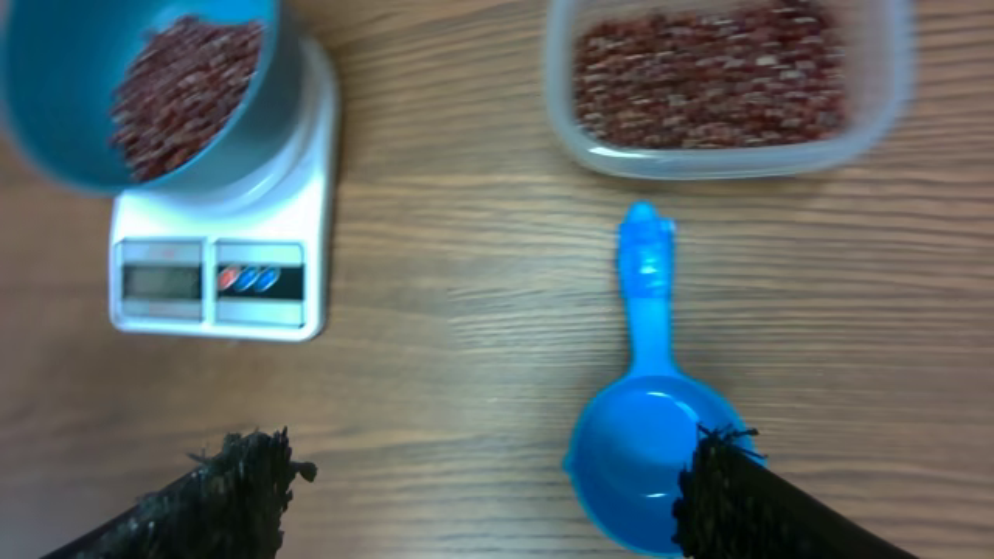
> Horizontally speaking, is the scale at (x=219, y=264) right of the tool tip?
no
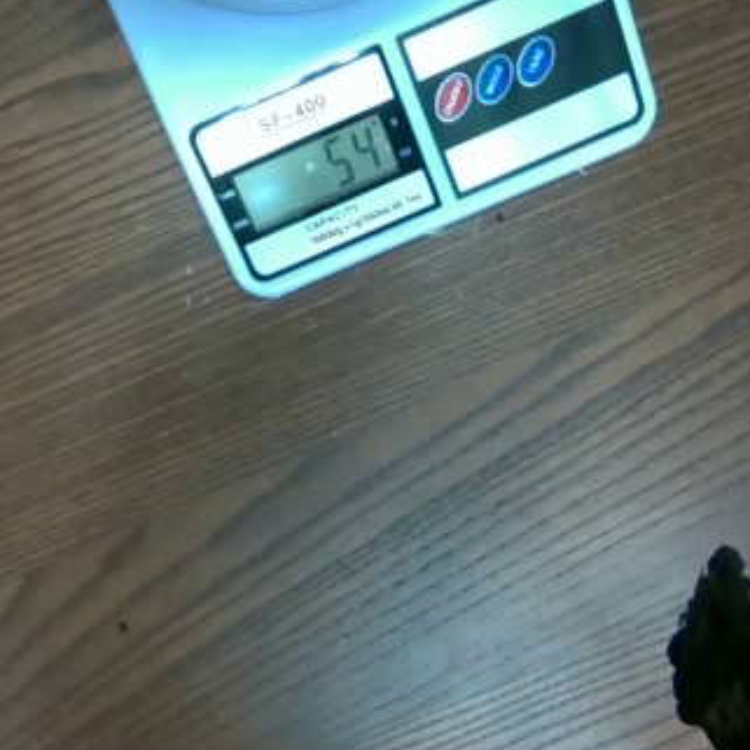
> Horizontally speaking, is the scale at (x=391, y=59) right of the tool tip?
yes
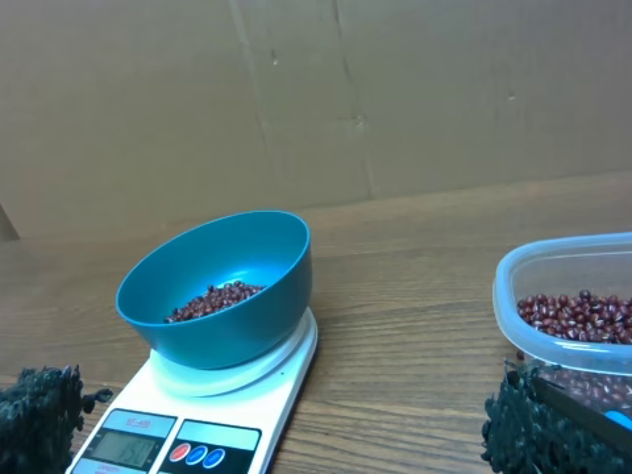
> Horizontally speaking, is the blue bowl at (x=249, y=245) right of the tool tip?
no
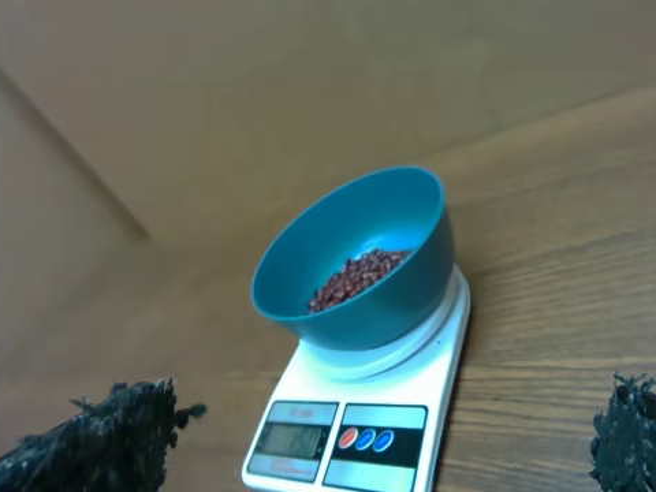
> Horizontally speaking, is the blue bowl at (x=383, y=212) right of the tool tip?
no
